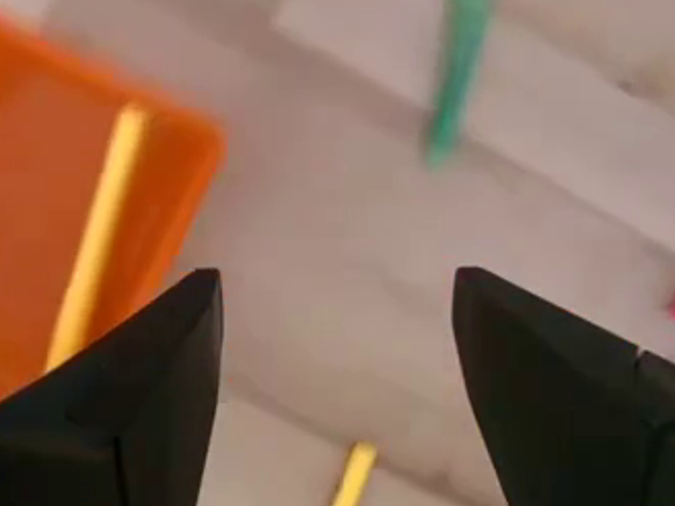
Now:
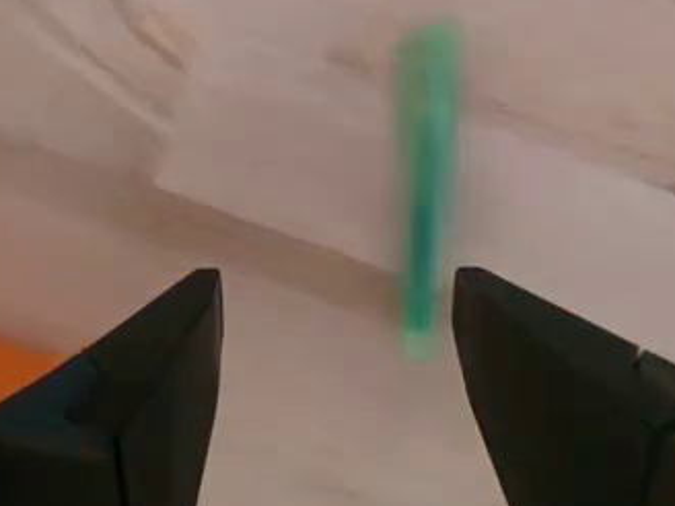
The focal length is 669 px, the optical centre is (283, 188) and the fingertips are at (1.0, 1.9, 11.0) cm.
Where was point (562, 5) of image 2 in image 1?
out of view
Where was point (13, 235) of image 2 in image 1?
[167, 44]
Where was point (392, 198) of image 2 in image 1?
[435, 59]
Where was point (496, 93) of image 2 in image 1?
out of view
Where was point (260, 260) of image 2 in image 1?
[339, 87]
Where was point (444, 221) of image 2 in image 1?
[469, 81]
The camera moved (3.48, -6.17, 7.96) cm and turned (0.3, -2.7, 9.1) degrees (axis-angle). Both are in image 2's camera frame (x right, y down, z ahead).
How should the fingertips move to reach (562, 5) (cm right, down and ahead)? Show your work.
Same point in image 1: out of view, so can't triangulate
Depth by eye: about 17.5 cm
Right of the camera = (x - centre x) * depth / focal length = (562 - 283) * 17.5 / 669 = 7.3 cm
Down from the camera = (y - centre y) * depth / focal length = (5 - 188) * 17.5 / 669 = -4.8 cm
Offset = (right, down, depth) - fingertips = (7.3, -4.8, 17.5) - (1.0, 1.9, 11.0) = (6.3, -6.7, 6.5) cm
Between the fingers? no
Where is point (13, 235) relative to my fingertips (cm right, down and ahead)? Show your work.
Same point in image 1: (167, 44)
Lens distortion: small
Corrected for the turn = (167, 44) rotated by (-0.3, 2.7, -9.1) degrees = (178, 66)
Disparity in y = 66 - 235 = -169 px
Pixels from centre = 66 - 188 = -122 px
Depth = (focal length * move down - pixels from centre * move ahead) / disparity = (669 * (-6.17) - (-122) * 7.96) / (-169) = (-4127.73 - (-971.12)) / (-169) = -3156.61 / (-169) = 18.7 cm
Right of the camera = (x - centre x) * depth / focal length = (13 - 283) * 18.7 / 669 = -7.5 cm
Down from the camera = (y - centre y) * depth / focal length = (235 - 188) * 18.7 / 669 = 1.3 cm
Offset = (right, down, depth) - fingertips = (-7.5, 1.3, 18.7) - (1.0, 1.9, 11.0) = (-8.5, -0.6, 7.7) cm
Between the fingers? no
